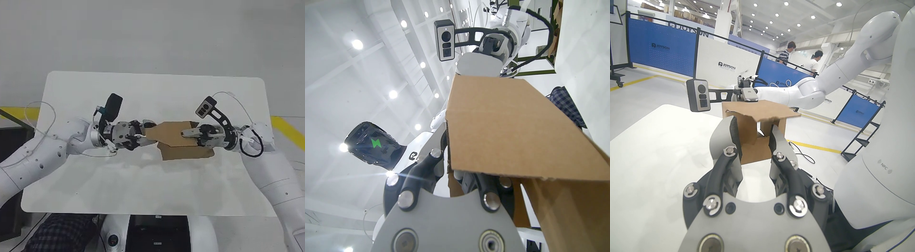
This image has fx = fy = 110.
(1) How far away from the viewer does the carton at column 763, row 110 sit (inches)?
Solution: 5.1 inches
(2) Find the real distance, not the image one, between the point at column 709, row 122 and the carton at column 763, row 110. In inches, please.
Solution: 20.0 inches
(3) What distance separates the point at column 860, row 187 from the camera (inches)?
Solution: 12.0 inches
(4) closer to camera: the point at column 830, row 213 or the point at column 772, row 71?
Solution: the point at column 830, row 213
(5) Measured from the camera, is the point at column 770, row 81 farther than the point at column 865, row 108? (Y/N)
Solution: N
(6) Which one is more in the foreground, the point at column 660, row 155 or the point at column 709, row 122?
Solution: the point at column 660, row 155
